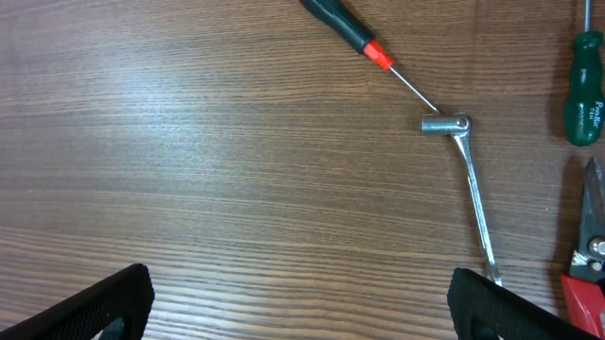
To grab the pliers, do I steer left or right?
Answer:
right
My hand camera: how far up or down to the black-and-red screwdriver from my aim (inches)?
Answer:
up 2.8 inches
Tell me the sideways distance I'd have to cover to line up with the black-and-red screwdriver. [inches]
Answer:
right 1.6 inches
